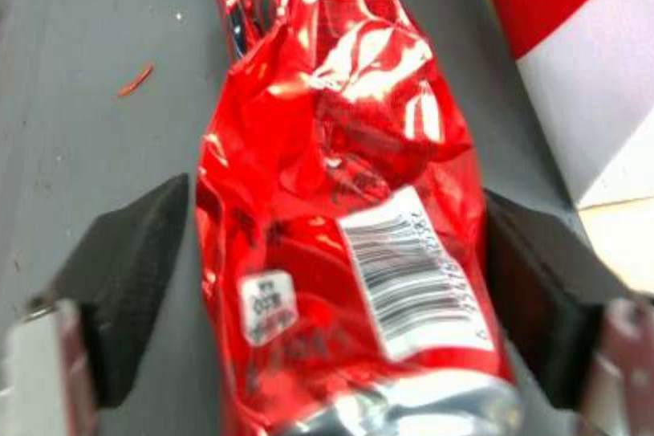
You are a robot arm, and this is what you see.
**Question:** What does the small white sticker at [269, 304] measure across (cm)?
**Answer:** Around 1.1 centimeters, I'd say.

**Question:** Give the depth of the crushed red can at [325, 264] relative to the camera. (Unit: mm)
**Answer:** Roughly 78 millimeters.

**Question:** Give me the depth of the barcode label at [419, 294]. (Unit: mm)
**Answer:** About 74 millimeters from the camera.

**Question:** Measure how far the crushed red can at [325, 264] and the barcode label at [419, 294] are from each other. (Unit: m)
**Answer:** Around 0.018 meters.

